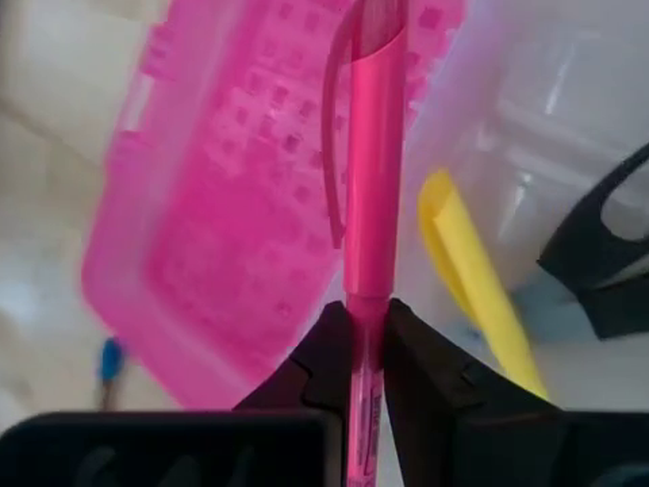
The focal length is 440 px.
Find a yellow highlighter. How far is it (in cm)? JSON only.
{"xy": [452, 242], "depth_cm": 14.5}
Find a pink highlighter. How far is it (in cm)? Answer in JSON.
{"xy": [375, 26], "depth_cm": 8.2}
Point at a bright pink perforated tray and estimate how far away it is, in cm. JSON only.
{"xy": [212, 259], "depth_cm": 21.5}
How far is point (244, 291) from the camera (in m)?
0.20
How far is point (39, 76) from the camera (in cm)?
29.2
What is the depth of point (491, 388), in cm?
6.3
